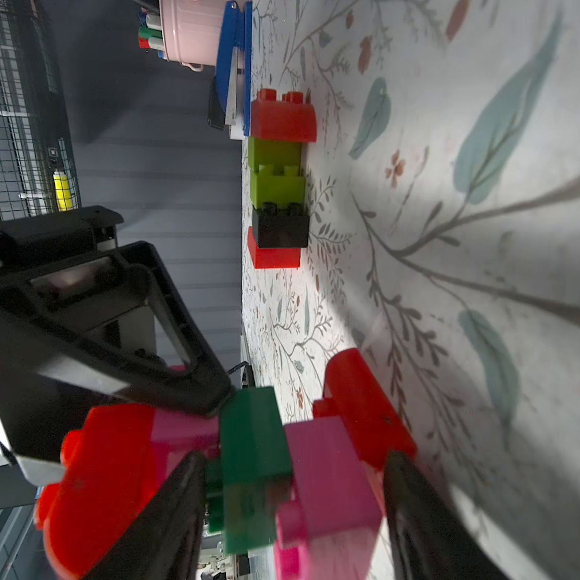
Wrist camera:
Question: Given the gripper's current pointing direction, how far ahead of the fingertips is the red brick @ (284, 118)? No need to be exact. Tell me briefly.
Answer: 13 cm.

Question: vertical distance from gripper axis to the red brick @ (284, 118) (gripper frame)? No need to be exact. Tell me briefly.
Answer: A correction of 8 cm up.

Question: what sideways move puts the gripper in line with the red brick @ (284, 118)? No need to be exact. Tell me briefly.
Answer: Looks like 1 cm to the left.

